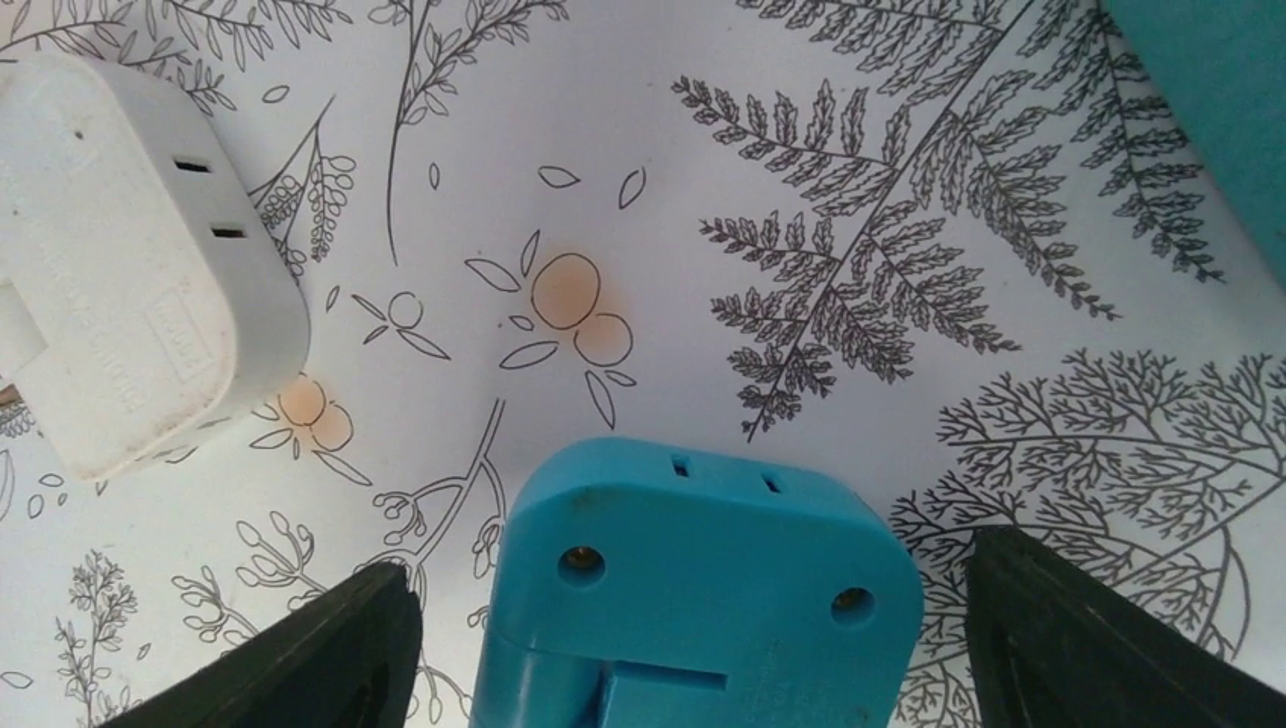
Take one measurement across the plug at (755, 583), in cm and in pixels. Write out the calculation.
True span ~ 5.4 cm
Edge pixels: (495, 583), (919, 583)
Span in pixels = 919 - 495 = 424 px
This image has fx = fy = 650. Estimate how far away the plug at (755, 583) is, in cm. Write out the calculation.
Distance from the camera = focal length * true span / span in pixels = 650 * 5.4 / 424 = 8.3 cm
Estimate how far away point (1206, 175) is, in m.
0.083
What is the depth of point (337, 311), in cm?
11.7
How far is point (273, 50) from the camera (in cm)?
11.2
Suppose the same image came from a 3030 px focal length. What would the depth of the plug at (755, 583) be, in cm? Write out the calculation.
Distance from the camera = focal length * true span / span in pixels = 3030 * 5.4 / 424 = 38.6 cm
